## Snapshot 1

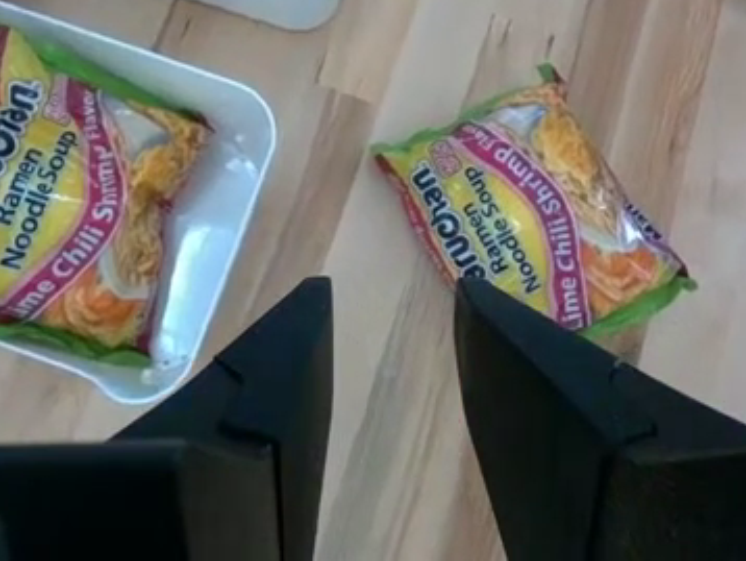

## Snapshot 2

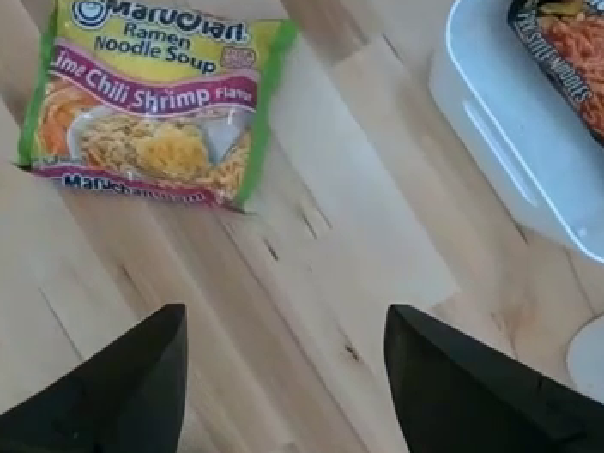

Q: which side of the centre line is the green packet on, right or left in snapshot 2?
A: left
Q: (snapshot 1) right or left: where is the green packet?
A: right
